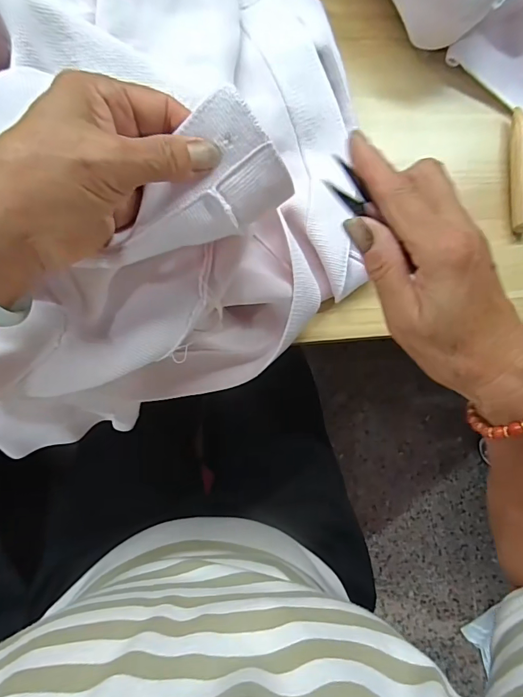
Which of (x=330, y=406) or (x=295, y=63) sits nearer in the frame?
(x=295, y=63)

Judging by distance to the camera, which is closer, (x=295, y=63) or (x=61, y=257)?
(x=61, y=257)

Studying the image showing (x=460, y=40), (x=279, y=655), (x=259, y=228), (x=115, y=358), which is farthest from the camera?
(x=460, y=40)

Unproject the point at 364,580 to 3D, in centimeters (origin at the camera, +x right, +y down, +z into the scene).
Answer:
(12.6, 28.5, 47.5)

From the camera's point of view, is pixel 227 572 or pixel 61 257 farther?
pixel 227 572

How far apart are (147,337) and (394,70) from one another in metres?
0.387

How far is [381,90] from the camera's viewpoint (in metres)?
0.476

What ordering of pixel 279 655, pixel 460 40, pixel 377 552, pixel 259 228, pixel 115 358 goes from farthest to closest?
pixel 377 552 → pixel 460 40 → pixel 259 228 → pixel 115 358 → pixel 279 655

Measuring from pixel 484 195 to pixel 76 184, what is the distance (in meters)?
0.410

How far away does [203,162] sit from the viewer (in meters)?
0.247

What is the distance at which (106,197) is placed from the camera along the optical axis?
0.215 meters

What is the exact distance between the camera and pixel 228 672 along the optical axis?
20.6 cm

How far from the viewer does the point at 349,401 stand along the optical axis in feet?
3.726

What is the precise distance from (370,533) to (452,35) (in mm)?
1031

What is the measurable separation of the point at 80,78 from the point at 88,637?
0.282 metres

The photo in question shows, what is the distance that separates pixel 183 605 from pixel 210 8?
0.475 metres

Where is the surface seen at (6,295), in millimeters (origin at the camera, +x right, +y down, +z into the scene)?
(-127, -23, 231)

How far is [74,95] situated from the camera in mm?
218

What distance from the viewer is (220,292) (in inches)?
12.69

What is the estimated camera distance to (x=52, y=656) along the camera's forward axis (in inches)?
8.09

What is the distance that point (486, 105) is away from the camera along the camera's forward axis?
0.468 meters

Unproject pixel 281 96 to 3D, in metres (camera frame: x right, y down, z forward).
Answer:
(0.021, -0.222, 0.425)

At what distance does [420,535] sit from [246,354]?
0.984m
